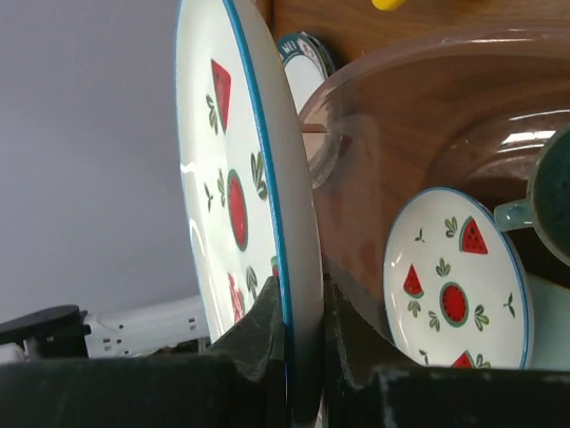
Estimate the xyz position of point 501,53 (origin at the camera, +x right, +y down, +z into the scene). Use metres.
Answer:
(0.095, -0.071, 0.178)

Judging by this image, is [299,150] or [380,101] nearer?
[299,150]

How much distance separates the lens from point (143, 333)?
1.747ft

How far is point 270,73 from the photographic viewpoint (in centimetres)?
11.0

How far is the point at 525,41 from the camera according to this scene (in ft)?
0.54

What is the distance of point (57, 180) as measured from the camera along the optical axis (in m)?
0.70

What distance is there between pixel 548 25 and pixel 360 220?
402mm

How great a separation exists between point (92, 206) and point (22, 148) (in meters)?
0.14

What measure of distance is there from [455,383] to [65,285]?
0.85m

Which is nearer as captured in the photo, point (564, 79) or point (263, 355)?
point (263, 355)

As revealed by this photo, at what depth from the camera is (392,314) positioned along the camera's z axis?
18.10 inches

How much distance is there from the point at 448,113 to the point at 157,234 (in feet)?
2.00

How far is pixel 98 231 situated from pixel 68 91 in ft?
0.80

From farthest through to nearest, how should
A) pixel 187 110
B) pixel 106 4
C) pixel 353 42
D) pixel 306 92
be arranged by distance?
pixel 106 4
pixel 306 92
pixel 353 42
pixel 187 110

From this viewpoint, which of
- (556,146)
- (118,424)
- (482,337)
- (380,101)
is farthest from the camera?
(482,337)

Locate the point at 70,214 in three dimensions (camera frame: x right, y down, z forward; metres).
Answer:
(-0.365, 0.001, 0.728)

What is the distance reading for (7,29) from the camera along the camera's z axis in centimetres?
60.0

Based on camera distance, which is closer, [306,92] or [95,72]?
[306,92]

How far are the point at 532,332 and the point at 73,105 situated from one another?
27.00 inches

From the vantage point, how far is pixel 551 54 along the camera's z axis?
15.6 centimetres

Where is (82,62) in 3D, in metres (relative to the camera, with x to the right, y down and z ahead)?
(-0.306, -0.228, 0.654)

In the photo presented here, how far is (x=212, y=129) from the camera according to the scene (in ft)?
0.78

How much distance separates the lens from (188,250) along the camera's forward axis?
86.3 cm
